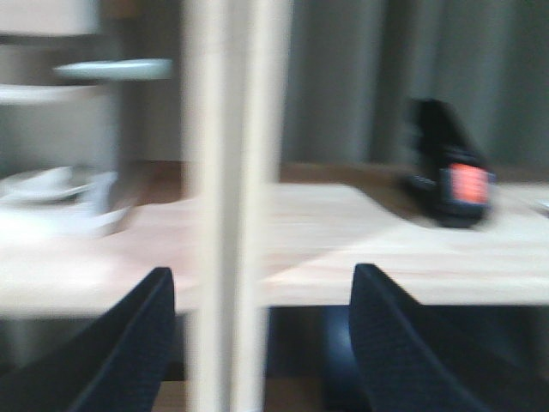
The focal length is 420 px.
**Question:** Report the distance the stapler lies ahead of the fingertips along the gripper's heading. (Unit: cm) Answer in a sentence.
**Answer:** The along-axis distance from the fingertips to the stapler works out to 21.9 cm.

**Question:** Figure out whether the stapler lies left or right of the hand. Answer in a sentence.
**Answer:** Compared with the jaws, the stapler is off to the right.

